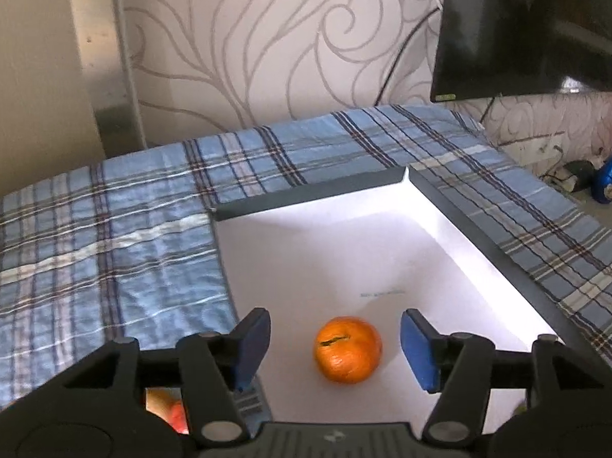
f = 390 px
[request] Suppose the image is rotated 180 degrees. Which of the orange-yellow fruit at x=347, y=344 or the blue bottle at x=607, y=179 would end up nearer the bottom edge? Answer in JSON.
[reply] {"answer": "the blue bottle"}
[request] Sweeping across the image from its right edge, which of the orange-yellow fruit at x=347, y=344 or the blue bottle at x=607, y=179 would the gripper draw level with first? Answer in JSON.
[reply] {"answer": "the blue bottle"}
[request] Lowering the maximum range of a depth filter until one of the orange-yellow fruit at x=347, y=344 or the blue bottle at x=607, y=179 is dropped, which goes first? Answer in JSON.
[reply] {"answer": "the blue bottle"}
